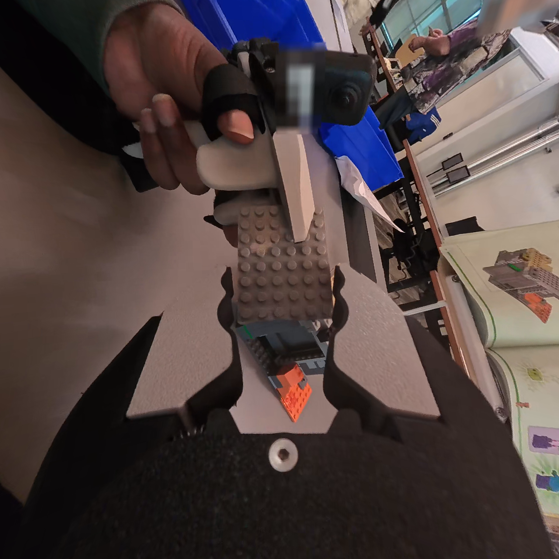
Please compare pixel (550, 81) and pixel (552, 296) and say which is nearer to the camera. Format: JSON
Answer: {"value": "pixel (552, 296)"}
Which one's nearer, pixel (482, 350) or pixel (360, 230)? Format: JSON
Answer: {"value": "pixel (482, 350)"}
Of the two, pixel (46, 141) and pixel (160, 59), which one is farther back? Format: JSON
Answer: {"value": "pixel (46, 141)"}
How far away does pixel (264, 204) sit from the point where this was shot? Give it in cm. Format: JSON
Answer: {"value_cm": 15.7}
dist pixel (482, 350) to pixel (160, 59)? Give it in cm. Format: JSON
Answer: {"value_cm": 46.5}
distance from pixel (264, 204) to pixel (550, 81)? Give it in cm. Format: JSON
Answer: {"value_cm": 586.7}
